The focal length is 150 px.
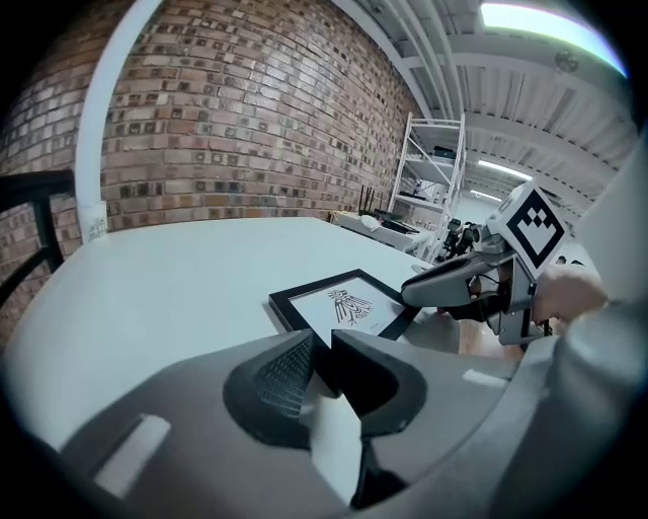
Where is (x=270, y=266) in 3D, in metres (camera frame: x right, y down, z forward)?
(-0.087, 0.016, 0.243)

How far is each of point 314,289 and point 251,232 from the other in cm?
28.2

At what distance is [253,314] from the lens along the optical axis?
0.149 metres

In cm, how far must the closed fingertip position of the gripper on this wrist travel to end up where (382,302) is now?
9.2

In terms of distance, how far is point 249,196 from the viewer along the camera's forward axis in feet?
2.222

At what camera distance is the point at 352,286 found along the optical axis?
200mm

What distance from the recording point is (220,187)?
56.7 cm

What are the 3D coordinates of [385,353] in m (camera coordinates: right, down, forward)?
(0.032, 0.050, 0.068)

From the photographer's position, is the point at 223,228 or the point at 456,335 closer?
the point at 456,335

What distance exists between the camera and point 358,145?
1.016 metres

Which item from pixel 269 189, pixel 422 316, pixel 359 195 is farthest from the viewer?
pixel 359 195

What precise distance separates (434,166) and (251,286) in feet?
6.422

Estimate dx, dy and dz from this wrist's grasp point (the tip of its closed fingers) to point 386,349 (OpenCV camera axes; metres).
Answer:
(0.026, -0.003, -0.038)

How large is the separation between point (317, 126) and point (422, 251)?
1.394 metres

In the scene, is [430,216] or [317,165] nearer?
[317,165]

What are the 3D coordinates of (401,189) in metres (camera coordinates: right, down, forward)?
(1.027, -0.894, 1.805)

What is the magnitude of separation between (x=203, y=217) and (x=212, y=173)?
19.4 cm

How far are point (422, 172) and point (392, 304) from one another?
2.272 meters

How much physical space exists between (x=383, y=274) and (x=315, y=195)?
0.806 meters

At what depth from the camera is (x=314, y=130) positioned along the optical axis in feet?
2.424

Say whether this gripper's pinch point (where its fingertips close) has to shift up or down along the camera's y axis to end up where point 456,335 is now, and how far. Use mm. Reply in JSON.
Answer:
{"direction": "down", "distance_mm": 57}

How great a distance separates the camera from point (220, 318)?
13.1cm

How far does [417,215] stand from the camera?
243.9 cm

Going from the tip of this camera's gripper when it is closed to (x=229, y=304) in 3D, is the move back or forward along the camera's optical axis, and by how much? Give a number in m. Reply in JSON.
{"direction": "forward", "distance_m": 0.041}

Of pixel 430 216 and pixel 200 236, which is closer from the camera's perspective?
pixel 200 236

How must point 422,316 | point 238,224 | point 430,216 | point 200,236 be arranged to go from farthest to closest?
point 430,216 → point 238,224 → point 200,236 → point 422,316

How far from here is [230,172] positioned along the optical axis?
57.1 cm
